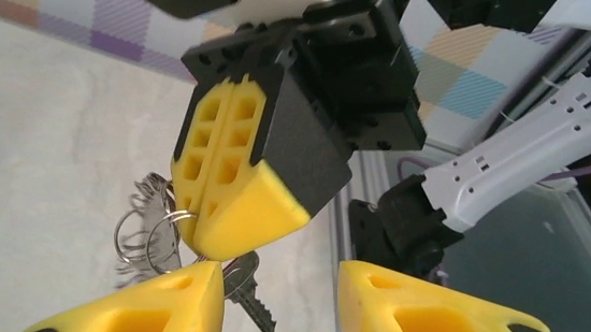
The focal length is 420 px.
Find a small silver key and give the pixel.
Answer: (249, 298)
